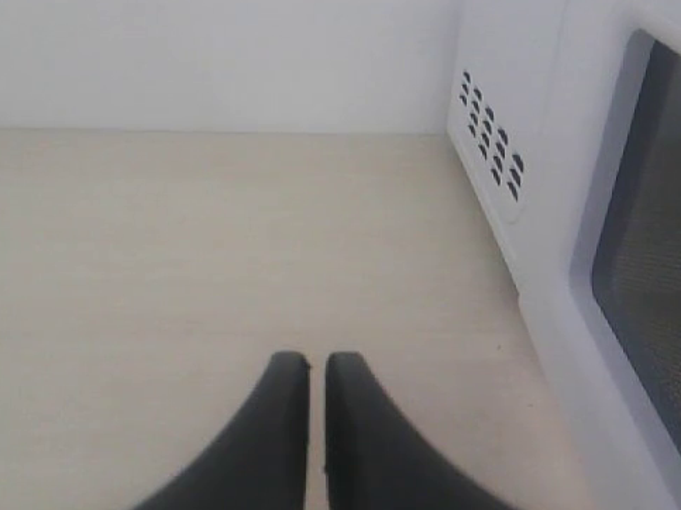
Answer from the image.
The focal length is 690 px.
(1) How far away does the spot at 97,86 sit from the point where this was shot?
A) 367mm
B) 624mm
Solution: B)
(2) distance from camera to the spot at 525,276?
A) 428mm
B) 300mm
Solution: A)
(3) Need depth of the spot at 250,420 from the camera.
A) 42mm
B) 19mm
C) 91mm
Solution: C)
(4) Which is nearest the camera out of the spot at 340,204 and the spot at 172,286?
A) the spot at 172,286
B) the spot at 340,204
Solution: A)
